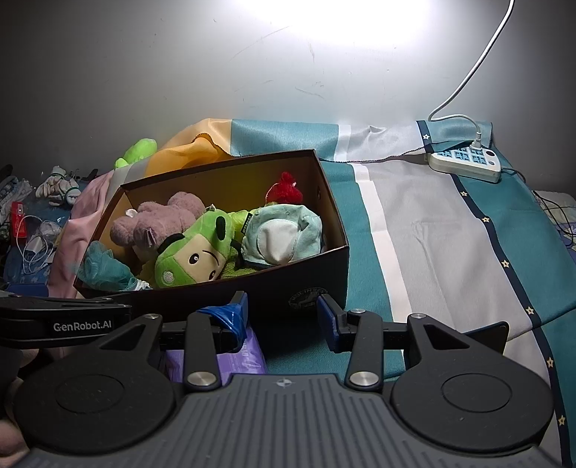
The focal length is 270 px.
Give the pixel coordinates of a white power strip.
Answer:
(467, 163)

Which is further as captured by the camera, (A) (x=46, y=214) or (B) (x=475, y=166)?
(A) (x=46, y=214)

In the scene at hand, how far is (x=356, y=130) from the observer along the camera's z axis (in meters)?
0.582

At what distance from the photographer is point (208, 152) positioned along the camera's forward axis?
53.1 cm

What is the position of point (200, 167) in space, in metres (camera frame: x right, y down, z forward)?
(-0.133, -0.101, 0.401)

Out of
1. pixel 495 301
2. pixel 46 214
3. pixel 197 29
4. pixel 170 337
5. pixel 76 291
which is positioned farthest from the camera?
pixel 46 214

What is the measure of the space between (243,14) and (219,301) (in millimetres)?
541

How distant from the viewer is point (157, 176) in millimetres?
399

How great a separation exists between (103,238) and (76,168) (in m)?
0.598

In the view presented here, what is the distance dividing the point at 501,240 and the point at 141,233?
0.533 meters

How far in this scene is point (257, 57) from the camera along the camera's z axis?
1.639ft

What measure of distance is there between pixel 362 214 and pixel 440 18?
0.483 meters

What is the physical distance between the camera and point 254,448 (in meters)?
0.037

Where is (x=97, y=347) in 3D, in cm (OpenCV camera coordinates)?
(-5.4, 3.3, 6.1)

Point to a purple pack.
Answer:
[226, 358]

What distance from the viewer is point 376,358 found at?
6.6cm

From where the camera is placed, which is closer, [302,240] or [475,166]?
[302,240]

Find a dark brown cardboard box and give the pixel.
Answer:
(270, 288)

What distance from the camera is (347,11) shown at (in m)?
0.418

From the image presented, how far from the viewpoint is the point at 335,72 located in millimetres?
517
